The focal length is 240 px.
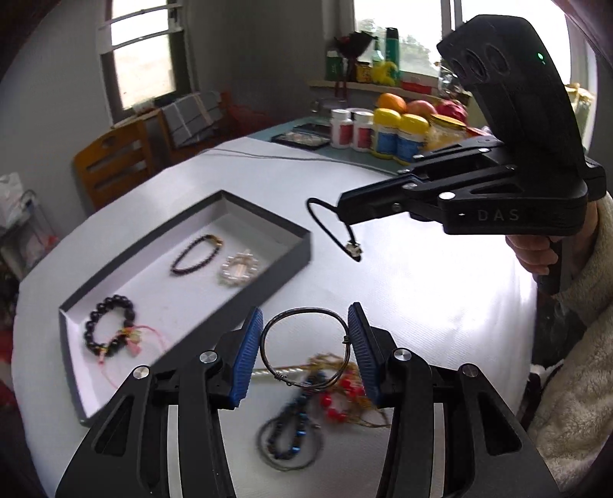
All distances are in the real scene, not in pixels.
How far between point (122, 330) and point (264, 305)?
156 millimetres

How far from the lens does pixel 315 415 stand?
0.481ft

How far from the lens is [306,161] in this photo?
47.1 centimetres

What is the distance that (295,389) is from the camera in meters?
0.163

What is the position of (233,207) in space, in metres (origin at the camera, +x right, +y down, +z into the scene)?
(-0.103, -0.064, 0.318)

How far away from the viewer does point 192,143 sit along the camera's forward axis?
3.309 ft

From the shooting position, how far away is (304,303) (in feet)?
0.734

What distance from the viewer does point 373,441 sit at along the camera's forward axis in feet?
0.417

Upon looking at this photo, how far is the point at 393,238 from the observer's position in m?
0.286

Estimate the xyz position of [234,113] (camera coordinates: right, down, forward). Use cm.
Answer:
(-38.0, -73.8, 105.2)

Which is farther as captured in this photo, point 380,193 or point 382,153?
point 382,153

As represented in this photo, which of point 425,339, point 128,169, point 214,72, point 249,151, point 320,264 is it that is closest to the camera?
point 425,339

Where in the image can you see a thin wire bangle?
(303, 312)

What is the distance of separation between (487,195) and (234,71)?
5.069 feet

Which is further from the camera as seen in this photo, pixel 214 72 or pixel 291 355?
pixel 214 72

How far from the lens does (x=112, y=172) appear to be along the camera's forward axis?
818 mm

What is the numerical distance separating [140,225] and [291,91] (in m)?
1.079

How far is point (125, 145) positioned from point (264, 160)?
2.978ft
